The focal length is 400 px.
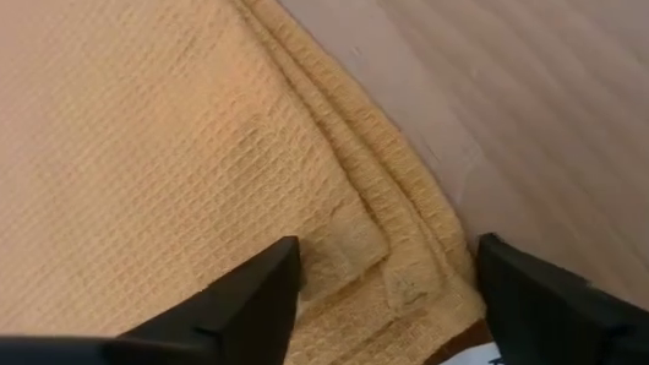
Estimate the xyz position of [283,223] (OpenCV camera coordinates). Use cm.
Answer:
(-1.2, 1.2, 11.9)

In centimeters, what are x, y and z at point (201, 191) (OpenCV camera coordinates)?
(-3.8, 0.3, 12.8)

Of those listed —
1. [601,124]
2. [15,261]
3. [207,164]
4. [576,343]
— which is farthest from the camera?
[15,261]

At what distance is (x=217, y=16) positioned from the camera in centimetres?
13.0

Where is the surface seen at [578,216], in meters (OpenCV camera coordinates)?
(0.068, 0.009, 0.100)

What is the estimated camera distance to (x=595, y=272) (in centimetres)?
9.8

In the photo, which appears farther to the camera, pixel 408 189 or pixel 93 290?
pixel 93 290

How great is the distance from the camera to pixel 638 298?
0.310ft

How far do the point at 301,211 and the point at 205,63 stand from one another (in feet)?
0.190

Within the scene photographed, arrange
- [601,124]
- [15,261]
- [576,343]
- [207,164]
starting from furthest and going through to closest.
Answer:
1. [15,261]
2. [207,164]
3. [601,124]
4. [576,343]

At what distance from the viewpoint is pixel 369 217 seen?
111 millimetres

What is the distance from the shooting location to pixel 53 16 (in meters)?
0.151

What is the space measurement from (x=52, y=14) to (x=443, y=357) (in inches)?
6.97

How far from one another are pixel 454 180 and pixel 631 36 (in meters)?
0.059

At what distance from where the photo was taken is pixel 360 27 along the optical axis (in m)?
0.123

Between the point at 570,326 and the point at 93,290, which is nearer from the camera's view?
the point at 570,326

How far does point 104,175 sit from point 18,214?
0.042m

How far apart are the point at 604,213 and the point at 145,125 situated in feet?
0.462

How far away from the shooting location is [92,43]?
14.5 centimetres

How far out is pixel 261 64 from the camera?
12.3 centimetres

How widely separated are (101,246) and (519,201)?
135 mm

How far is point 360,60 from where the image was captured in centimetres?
12.2

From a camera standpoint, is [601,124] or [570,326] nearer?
[570,326]
